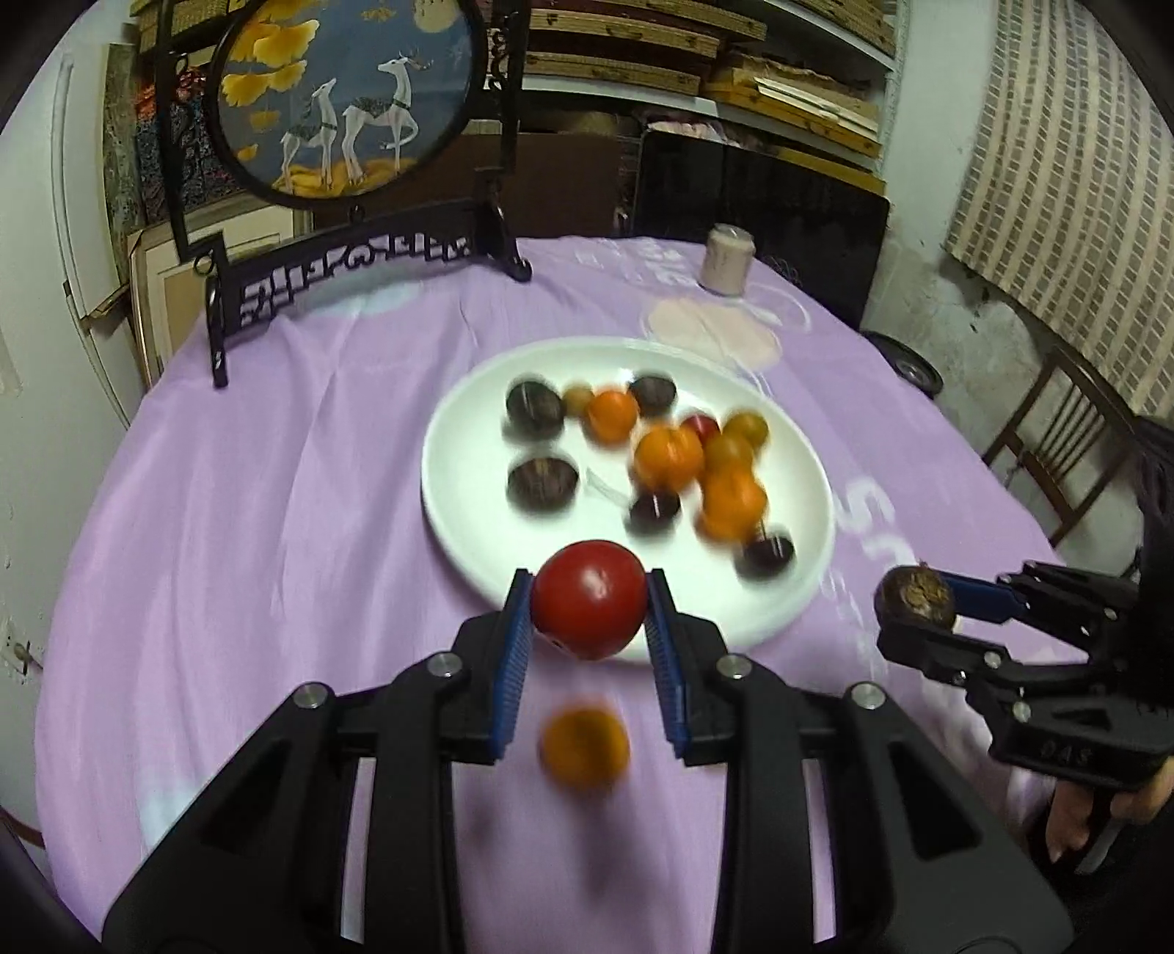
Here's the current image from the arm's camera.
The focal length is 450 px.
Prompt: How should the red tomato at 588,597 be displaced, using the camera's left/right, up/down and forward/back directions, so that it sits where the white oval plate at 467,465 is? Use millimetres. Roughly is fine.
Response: left by 73 millimeters, then up by 31 millimeters, then forward by 163 millimeters

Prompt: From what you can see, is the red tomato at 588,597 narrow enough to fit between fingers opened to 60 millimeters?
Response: yes

